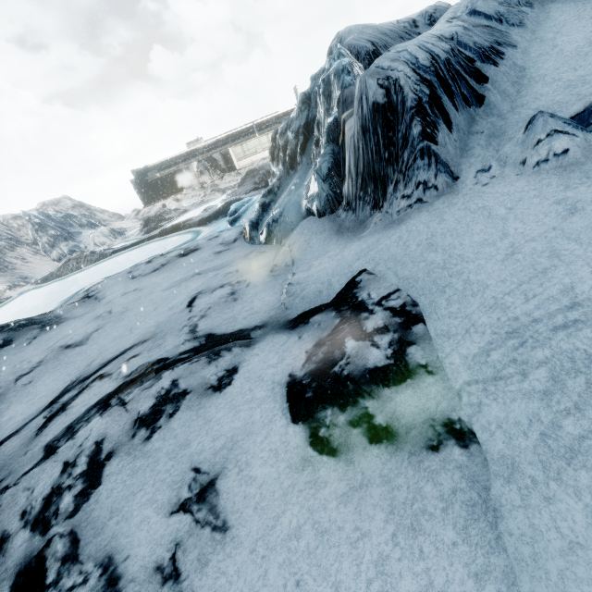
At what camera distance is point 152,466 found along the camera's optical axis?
3148 mm

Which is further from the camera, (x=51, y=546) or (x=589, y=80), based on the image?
(x=589, y=80)

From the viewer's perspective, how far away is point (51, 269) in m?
25.7

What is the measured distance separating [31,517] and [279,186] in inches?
378

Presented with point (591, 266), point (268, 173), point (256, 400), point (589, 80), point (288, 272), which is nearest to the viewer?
point (591, 266)

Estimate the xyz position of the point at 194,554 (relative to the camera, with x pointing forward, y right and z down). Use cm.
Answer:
(239, -82, 209)

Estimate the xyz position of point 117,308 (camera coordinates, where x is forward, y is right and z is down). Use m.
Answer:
(9.30, -5.63, 0.39)

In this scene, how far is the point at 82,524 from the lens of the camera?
9.25 feet

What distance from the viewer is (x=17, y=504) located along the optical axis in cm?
331

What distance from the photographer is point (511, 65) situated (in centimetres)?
530

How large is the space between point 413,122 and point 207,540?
605cm

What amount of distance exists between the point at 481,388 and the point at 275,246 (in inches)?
301

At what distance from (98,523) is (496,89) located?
26.7ft

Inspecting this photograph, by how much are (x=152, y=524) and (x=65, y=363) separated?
639cm

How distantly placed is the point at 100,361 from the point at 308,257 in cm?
521

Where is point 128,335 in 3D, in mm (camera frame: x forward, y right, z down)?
(7324, -4154, 973)

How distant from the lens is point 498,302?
2.99 metres

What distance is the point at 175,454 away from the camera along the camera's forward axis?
321 centimetres

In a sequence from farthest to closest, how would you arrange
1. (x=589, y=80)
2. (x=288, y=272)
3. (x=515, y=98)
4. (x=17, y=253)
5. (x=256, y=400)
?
(x=17, y=253)
(x=288, y=272)
(x=515, y=98)
(x=589, y=80)
(x=256, y=400)

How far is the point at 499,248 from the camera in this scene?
3422 millimetres

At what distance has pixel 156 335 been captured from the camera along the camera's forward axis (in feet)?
21.1

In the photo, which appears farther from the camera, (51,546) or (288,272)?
(288,272)

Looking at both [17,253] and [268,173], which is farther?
[17,253]
